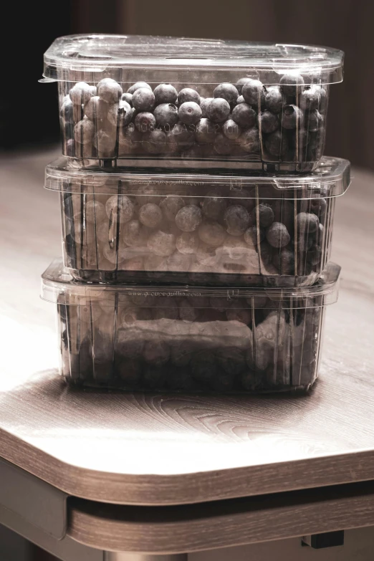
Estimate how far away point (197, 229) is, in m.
1.02
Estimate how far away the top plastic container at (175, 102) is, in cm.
100.8
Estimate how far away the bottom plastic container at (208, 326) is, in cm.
103.8
